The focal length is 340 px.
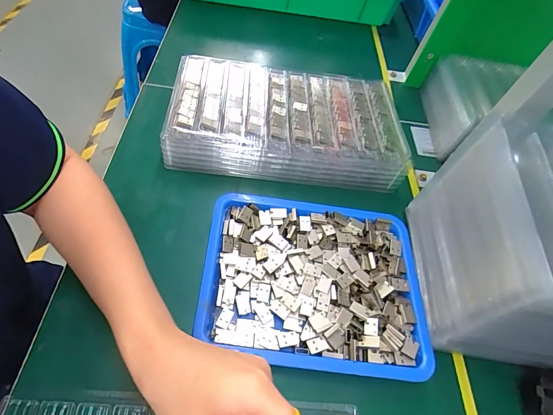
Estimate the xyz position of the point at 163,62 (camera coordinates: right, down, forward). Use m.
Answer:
(-0.198, -0.252, 0.572)

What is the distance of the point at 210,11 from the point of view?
0.64 m

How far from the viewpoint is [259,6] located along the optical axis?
67.8 cm

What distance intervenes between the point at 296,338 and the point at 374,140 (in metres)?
0.25

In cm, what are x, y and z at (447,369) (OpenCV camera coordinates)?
(15.8, 15.1, 33.1)

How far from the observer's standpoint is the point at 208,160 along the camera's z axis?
0.41m

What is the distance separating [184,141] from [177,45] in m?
0.29

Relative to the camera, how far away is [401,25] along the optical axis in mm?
664

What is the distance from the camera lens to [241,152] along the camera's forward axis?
39.2 centimetres

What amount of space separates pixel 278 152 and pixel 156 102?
0.712 ft

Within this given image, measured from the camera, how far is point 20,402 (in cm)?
25.0

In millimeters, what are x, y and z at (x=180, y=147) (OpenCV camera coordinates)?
(-116, -72, 394)

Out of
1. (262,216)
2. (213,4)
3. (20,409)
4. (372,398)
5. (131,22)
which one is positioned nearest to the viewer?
(20,409)

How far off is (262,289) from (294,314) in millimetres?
39

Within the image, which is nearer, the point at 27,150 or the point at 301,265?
the point at 27,150

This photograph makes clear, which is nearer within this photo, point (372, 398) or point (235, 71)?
point (372, 398)

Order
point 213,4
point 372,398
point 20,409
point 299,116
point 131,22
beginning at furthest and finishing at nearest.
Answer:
point 131,22 > point 213,4 > point 299,116 > point 372,398 > point 20,409

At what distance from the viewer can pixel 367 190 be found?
444mm

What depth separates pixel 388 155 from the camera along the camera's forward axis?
1.374 feet

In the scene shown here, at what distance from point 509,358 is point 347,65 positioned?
508 mm

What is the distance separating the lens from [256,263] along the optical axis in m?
0.34

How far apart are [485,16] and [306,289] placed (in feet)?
1.82

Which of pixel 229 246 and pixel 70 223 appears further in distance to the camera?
pixel 229 246
